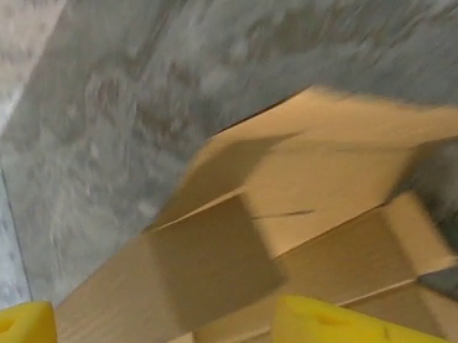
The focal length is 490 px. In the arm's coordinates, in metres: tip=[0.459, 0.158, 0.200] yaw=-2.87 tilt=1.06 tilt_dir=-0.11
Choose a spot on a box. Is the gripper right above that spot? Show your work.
Box: at (249, 230)
Going straight down, the gripper lands: right of the picture
Offset right in the picture ≈ -0.046 m
Offset up in the picture ≈ -0.004 m
Picture right, in the arm's axes = (cos(yaw), sin(yaw)) = (cos(-2.87), sin(-2.87)) = (-0.963, -0.268)
Picture up, in the arm's axes = (-sin(yaw), cos(yaw)) = (0.268, -0.963)
Move = offset right × picture right + offset up × picture up = -0.046 × (-0.963, -0.268) + (-0.004) × (0.268, -0.963) = (0.043, 0.016) m
New position = tip + move = (0.459, 0.158) + (0.043, 0.016) = (0.502, 0.174) m
Distance to move = √(0.043² + 0.016²) = 0.046 m
Lined up (within 0.02 m)? 0.046 ≥ 0.02, so no
